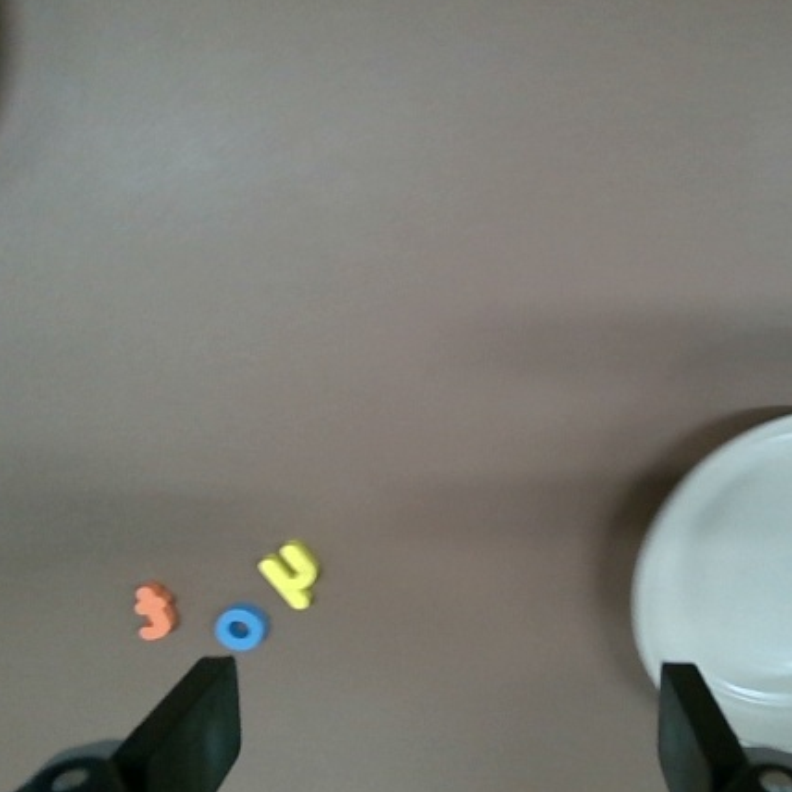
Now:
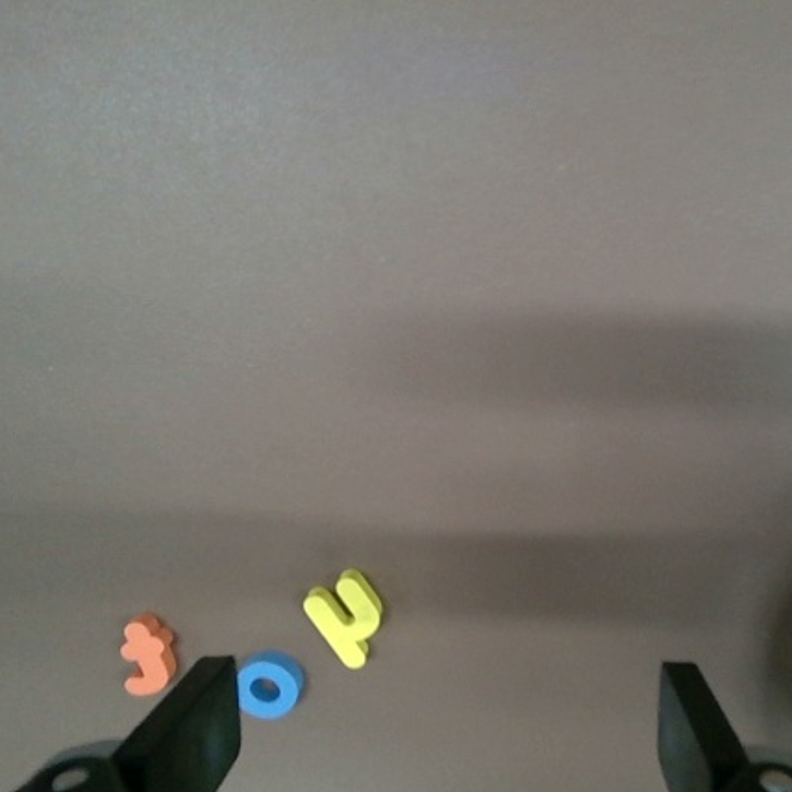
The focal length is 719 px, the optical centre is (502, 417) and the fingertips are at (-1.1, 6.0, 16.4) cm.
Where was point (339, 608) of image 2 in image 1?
[285, 567]
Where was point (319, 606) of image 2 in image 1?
[271, 566]
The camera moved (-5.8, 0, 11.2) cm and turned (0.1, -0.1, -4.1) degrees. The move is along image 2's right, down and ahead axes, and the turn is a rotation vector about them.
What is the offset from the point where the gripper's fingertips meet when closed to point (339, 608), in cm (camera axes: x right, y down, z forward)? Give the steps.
In image 1: (285, 567)
Lens distortion: small
Corrected for the turn = (285, 567) rotated by (-0.1, 0.1, 4.1) degrees = (276, 552)
Shift in x = 276 - 339 = -63 px
Pixels from centre = 276 - 502 = -226 px
Depth = (focal length * move right - pixels from centre * move ahead) / shift = (719 * (-5.8) - (-226) * 11.2) / (-63) = (-4170.2 - (-2531.2)) / (-63) = -1639 / (-63) = 26.0 cm
Right of the camera = (x - centre x) * depth / focal length = (339 - 502) * 26.0 / 719 = -5.9 cm
Down from the camera = (y - centre y) * depth / focal length = (608 - 417) * 26.0 / 719 = 6.9 cm
From the fingertips = (right, down, depth) - fingertips = (-5.9, 6.9, 26.0) - (-1.1, 6.0, 16.4) = (-4.8, 0.9, 9.6) cm
Is that point where the fingertips would close? no
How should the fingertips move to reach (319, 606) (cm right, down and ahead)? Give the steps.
In image 1: (271, 566)
Lens distortion: small
Corrected for the turn = (271, 566) rotated by (-0.1, 0.1, 4.1) degrees = (262, 550)
Shift in x = 262 - 319 = -57 px
Pixels from centre = 262 - 502 = -240 px
Depth = (focal length * move right - pixels from centre * move ahead) / shift = (719 * (-5.8) - (-240) * 11.2) / (-57) = (-4170.2 - (-2688)) / (-57) = -1482.2 / (-57) = 26.0 cm
Right of the camera = (x - centre x) * depth / focal length = (319 - 502) * 26.0 / 719 = -6.6 cm
Down from the camera = (y - centre y) * depth / focal length = (606 - 417) * 26.0 / 719 = 6.8 cm
From the fingertips = (right, down, depth) - fingertips = (-6.6, 6.8, 26.0) - (-1.1, 6.0, 16.4) = (-5.5, 0.8, 9.6) cm
Is that point where the fingertips would close? no
